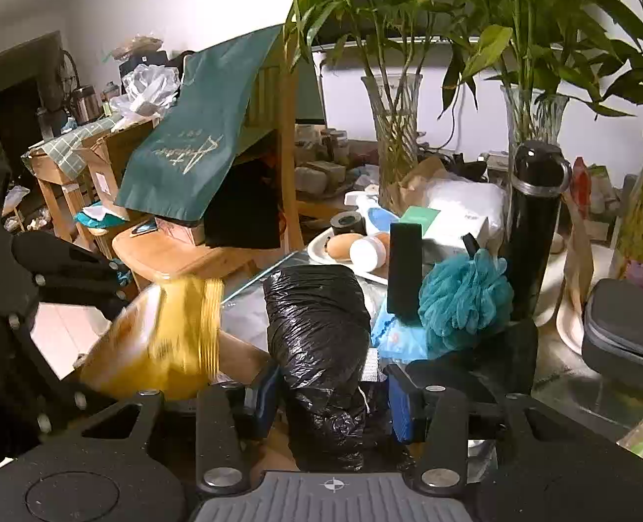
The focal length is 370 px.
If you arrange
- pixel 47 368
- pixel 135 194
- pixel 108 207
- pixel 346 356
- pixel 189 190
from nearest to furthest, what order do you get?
pixel 346 356
pixel 47 368
pixel 189 190
pixel 135 194
pixel 108 207

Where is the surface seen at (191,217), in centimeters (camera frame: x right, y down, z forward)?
(-27.9, -9.6, 75.8)

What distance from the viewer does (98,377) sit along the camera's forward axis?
178 millimetres

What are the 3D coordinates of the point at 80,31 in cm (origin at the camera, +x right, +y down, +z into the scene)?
(-219.8, -212.7, 235.6)

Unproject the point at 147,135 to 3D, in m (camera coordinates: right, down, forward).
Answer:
(-0.530, -0.387, 0.995)

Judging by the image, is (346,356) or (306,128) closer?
(346,356)

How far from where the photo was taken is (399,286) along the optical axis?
0.461m

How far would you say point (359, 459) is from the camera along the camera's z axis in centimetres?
10.8

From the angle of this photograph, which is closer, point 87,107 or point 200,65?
point 200,65

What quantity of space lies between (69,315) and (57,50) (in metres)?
3.132

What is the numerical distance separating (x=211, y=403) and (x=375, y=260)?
48.4 cm

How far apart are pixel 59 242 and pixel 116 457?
0.233 meters

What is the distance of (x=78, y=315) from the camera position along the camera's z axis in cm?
141.1

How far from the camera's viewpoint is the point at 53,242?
0.217 meters

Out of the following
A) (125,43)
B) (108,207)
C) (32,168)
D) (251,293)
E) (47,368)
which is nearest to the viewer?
(47,368)

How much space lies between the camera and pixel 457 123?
1.066 metres

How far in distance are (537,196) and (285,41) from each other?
0.537 metres

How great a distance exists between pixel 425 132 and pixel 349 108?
1.064 ft

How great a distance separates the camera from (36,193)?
263.9cm

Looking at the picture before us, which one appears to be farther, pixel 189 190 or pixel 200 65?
pixel 200 65

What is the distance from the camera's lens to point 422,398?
0.092 metres

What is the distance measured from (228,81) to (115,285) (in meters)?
0.786

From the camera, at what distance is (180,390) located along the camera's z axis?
6.80 inches
